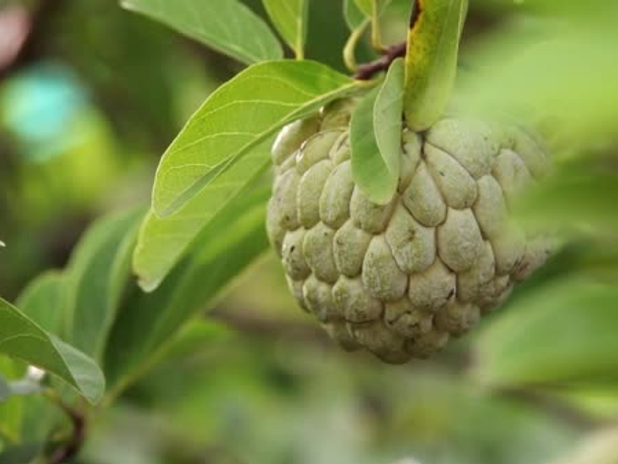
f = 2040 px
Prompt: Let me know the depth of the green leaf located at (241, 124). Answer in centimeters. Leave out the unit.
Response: 55.7

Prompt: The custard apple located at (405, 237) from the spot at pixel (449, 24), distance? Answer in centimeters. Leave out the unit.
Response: 6.3

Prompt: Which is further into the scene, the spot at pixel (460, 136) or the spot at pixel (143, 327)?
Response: spot at pixel (143, 327)

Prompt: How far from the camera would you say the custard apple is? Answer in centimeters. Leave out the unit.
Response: 56.9

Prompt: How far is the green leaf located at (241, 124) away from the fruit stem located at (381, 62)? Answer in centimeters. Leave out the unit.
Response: 5.5

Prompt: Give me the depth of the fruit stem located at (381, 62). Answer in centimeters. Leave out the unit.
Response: 58.9

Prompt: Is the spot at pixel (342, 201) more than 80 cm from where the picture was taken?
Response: no

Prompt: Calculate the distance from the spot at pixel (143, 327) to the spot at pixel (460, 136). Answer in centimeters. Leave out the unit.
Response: 16.5

